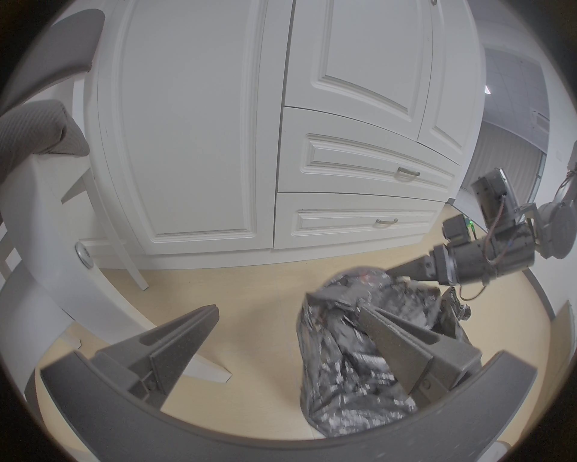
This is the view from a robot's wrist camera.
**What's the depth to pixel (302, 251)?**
approximately 511 mm

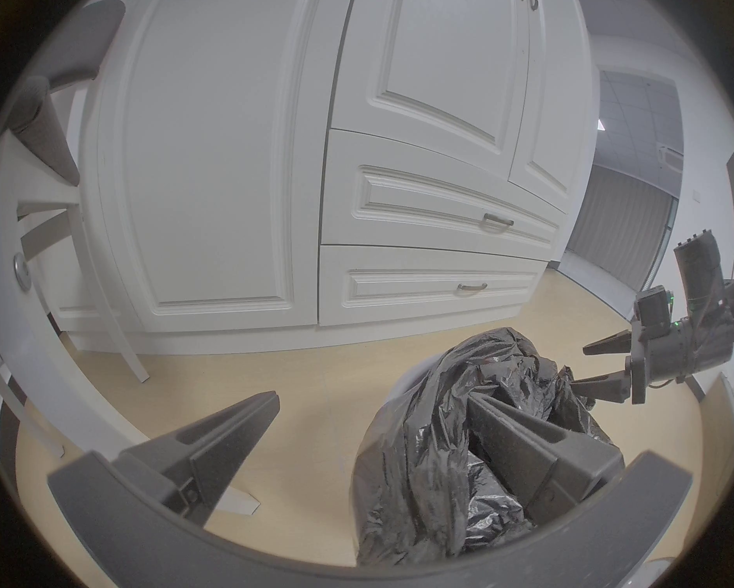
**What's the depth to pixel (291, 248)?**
approximately 323 mm

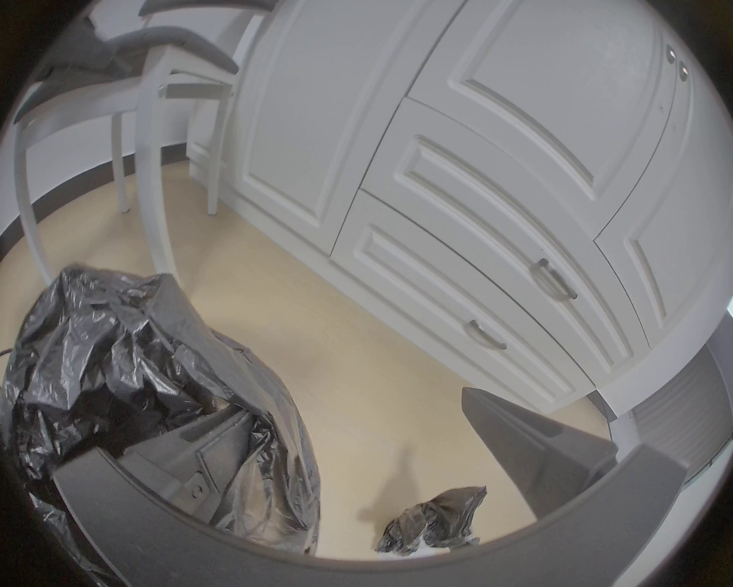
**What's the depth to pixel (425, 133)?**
approximately 259 mm

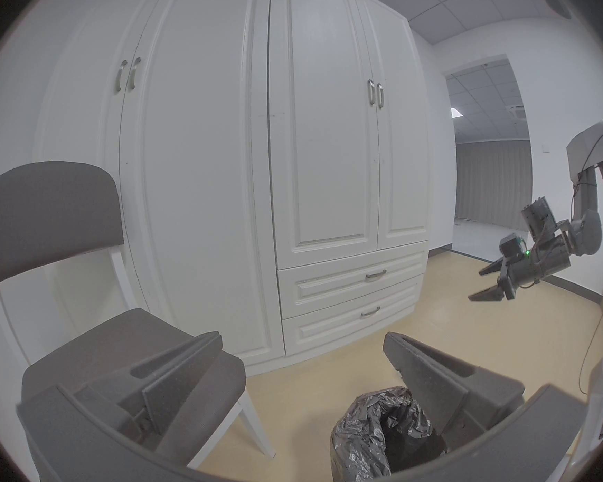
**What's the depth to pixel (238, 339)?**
approximately 525 mm

